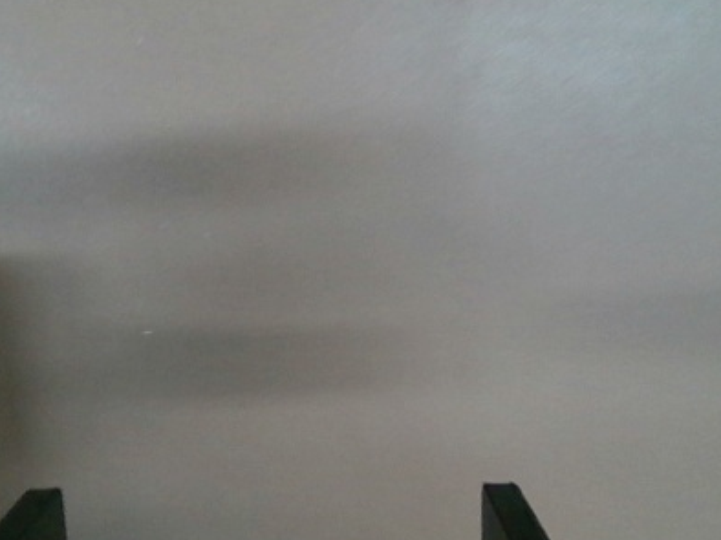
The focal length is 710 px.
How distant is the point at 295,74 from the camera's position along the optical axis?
0.291 m

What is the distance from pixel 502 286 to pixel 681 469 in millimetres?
115

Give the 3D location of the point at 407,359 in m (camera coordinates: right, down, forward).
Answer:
(0.020, 0.039, 0.317)

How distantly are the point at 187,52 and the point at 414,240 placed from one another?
0.410 feet

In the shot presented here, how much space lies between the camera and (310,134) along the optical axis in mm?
297

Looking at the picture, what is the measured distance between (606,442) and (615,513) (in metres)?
0.035

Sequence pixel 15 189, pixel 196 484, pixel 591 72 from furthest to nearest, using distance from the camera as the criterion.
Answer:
pixel 196 484
pixel 15 189
pixel 591 72

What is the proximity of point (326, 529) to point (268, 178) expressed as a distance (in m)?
0.168

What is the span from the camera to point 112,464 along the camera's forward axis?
1.106ft

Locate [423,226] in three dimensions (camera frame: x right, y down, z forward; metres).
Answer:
(0.026, -0.019, 0.303)

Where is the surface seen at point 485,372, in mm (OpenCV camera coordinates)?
(54, 45, 316)

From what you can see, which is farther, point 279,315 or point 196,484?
point 196,484

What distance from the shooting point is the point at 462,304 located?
1.017 ft

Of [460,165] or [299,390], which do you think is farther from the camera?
[299,390]

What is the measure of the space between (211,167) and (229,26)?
5.9 cm

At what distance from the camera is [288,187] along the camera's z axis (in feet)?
0.992

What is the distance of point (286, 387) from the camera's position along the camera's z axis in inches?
12.72

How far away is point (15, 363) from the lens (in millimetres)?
327

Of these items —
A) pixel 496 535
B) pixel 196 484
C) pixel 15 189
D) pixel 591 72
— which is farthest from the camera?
pixel 196 484

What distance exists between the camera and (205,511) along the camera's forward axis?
0.340m

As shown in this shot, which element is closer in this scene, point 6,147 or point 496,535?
point 496,535

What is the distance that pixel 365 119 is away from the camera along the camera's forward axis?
0.294m

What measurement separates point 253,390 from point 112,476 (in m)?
0.085
